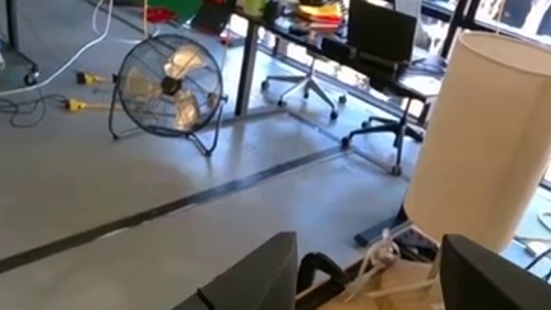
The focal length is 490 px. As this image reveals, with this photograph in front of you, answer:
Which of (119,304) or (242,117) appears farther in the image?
(242,117)

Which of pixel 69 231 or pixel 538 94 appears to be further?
pixel 69 231

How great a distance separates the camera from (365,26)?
2308 millimetres

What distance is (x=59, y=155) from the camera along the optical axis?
2542mm

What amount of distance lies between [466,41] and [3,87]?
10.150 feet

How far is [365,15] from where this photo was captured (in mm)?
2300

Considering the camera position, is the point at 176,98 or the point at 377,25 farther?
the point at 176,98

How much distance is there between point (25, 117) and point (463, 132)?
2.76 m

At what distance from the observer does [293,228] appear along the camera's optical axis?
2353mm

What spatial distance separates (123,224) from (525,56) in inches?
75.33

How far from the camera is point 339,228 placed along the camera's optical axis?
7.935ft

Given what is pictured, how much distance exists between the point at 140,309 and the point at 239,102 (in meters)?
1.89

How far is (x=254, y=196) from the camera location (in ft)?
8.33

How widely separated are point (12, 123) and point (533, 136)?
2.77 m

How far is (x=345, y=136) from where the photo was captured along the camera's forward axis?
3.40 meters

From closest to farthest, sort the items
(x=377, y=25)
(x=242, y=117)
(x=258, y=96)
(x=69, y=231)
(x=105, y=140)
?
(x=69, y=231), (x=377, y=25), (x=105, y=140), (x=242, y=117), (x=258, y=96)

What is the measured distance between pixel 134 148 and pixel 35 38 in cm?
175.9

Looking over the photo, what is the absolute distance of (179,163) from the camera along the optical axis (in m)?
2.70

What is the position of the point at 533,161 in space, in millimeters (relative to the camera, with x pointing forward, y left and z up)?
(538, -297, -8)

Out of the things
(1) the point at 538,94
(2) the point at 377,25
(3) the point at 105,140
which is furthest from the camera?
(3) the point at 105,140

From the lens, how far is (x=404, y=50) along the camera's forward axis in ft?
7.33

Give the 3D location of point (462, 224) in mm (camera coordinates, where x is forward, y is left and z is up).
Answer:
(595, -235, -87)

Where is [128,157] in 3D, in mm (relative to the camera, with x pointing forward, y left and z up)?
(2647, 761, -14)
